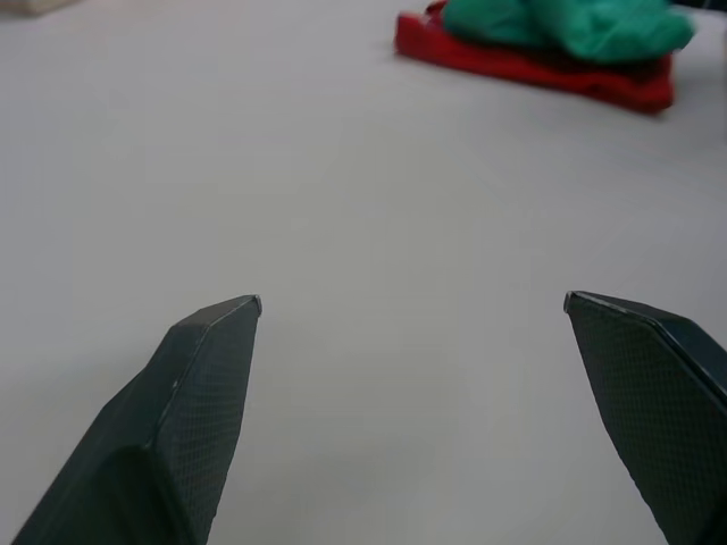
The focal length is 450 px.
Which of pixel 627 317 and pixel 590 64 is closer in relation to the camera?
pixel 627 317

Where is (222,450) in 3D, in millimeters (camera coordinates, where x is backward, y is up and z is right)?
(-74, -30, -23)

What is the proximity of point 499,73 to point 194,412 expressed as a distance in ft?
1.332

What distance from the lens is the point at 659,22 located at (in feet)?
1.163

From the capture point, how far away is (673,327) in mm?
71

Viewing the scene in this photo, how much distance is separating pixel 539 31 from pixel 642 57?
0.287ft

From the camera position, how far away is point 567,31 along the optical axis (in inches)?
14.09

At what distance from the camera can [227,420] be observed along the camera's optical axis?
77 mm

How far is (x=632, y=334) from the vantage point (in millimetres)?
77

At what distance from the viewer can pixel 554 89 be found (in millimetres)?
384

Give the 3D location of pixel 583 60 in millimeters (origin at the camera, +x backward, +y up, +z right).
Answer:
(-382, 182, 190)

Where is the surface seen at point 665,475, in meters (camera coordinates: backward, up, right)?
(-0.069, -0.032, 0.047)

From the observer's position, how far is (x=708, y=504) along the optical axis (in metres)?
0.061

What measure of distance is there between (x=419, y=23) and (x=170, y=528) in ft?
1.451

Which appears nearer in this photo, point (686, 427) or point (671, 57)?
point (686, 427)

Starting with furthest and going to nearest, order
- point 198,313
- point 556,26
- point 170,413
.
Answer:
point 556,26, point 198,313, point 170,413

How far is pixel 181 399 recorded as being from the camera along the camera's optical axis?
6.1 cm

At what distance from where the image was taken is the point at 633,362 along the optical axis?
0.076m

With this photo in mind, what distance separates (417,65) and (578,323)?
1.198 feet

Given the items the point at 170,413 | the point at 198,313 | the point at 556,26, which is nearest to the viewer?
the point at 170,413

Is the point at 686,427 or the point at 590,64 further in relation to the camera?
the point at 590,64

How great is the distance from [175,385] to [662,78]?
1.486 feet

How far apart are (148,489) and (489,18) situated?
1.420 ft
